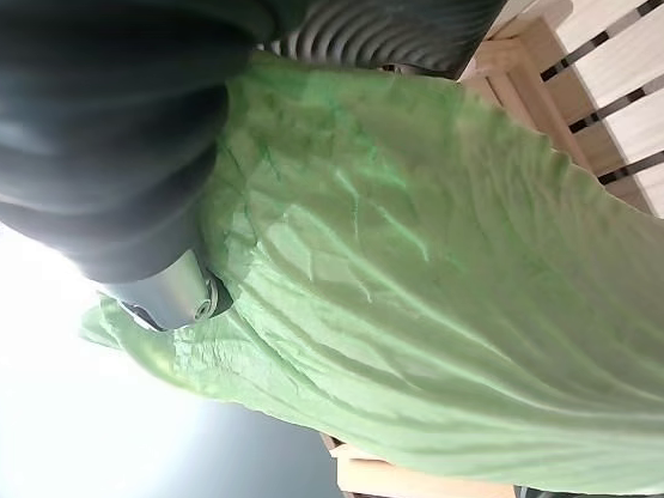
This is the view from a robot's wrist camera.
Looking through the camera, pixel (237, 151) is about 8.8 cm away.
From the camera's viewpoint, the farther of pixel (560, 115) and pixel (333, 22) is pixel (560, 115).
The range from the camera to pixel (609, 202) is 11.4 cm.
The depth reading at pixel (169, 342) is 11.2 cm.
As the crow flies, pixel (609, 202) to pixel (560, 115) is 51.8 cm.
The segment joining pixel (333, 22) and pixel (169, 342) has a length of 9.5 cm.
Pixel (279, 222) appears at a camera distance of 9.2 cm.
